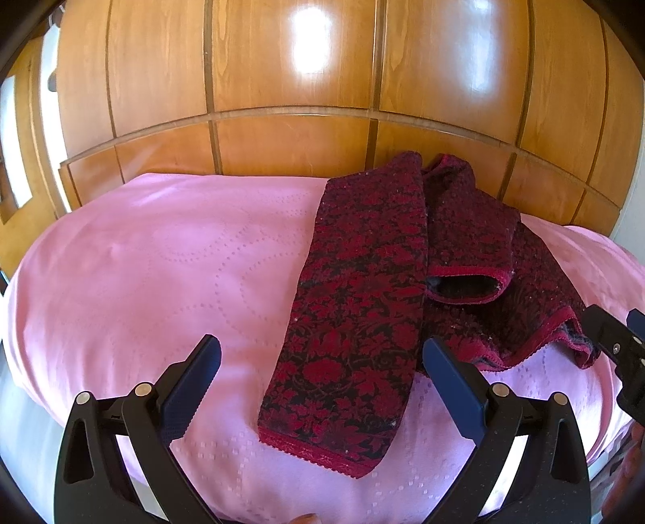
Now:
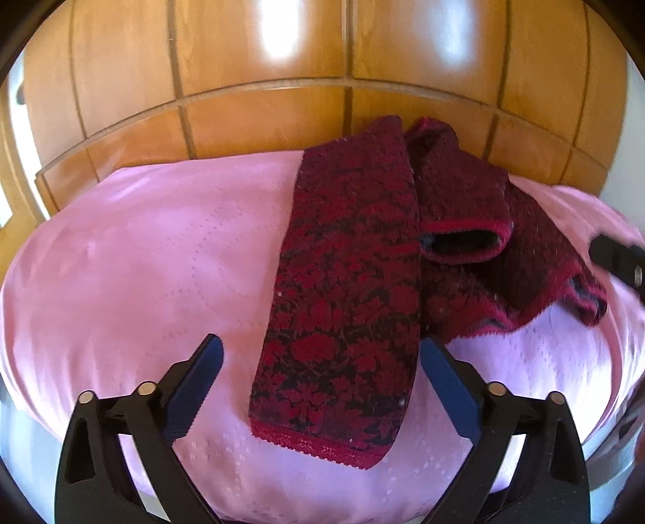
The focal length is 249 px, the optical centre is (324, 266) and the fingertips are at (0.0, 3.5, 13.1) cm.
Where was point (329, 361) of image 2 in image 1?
[335, 383]
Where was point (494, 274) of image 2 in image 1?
[491, 317]
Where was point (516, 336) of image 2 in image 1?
[507, 374]
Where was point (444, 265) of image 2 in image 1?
[446, 305]
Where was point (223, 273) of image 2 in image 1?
[244, 294]
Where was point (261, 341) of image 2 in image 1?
[275, 360]
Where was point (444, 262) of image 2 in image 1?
[447, 302]
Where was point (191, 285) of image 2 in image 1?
[213, 301]
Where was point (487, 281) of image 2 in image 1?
[484, 323]
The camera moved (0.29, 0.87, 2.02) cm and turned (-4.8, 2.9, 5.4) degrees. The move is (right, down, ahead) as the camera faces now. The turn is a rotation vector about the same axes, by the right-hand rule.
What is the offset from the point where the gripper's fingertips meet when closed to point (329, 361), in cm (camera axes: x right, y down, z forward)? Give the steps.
Match in image 1: (335, 383)
Lens distortion: small
Without the rotation = (335, 383) rotated by (4.8, -2.9, -5.4) degrees = (332, 357)
Parallax in y = 357 - 361 = -4 px, too small to triangulate
Estimated depth ≈ 12.8 cm
Right of the camera ≈ 0.3 cm
Down from the camera ≈ 5.1 cm
From the fingertips = (right, down, depth) - fingertips = (0.3, 5.1, 12.8) - (0.0, 3.5, 13.1) = (0.3, 1.6, -0.3) cm
Between the fingers? maybe
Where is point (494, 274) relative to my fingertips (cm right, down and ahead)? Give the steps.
Match in image 1: (491, 317)
Lens distortion: too large to triangulate
Estimated depth ≈ 17.4 cm
Right of the camera ≈ 14.3 cm
Down from the camera ≈ 0.6 cm
From the fingertips = (right, down, depth) - fingertips = (14.3, 0.6, 17.4) - (0.0, 3.5, 13.1) = (14.3, -2.9, 4.3) cm
Between the fingers? no
